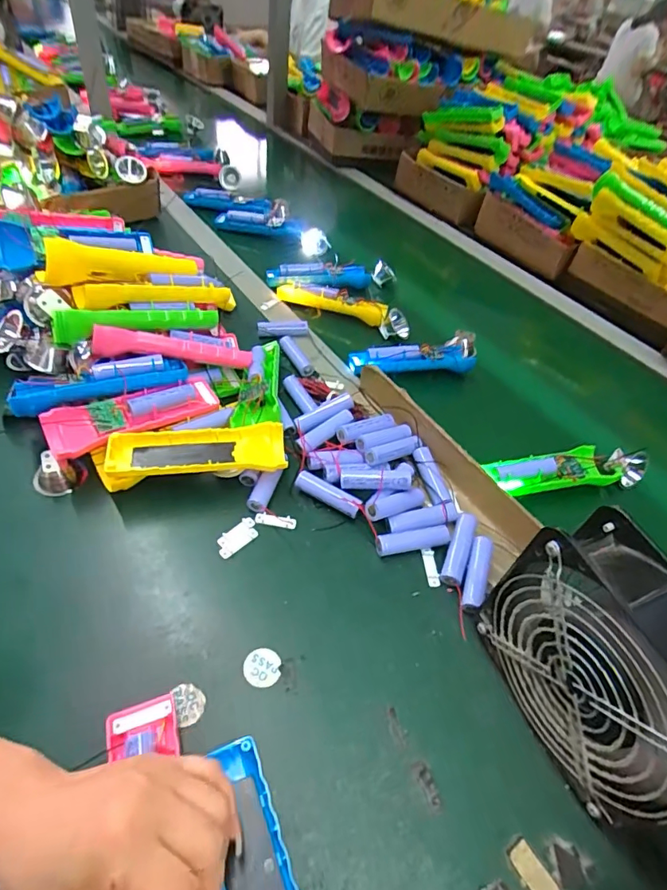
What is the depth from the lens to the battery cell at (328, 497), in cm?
45.5
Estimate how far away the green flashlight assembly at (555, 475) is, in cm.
50.3
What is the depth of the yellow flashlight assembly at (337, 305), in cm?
67.8
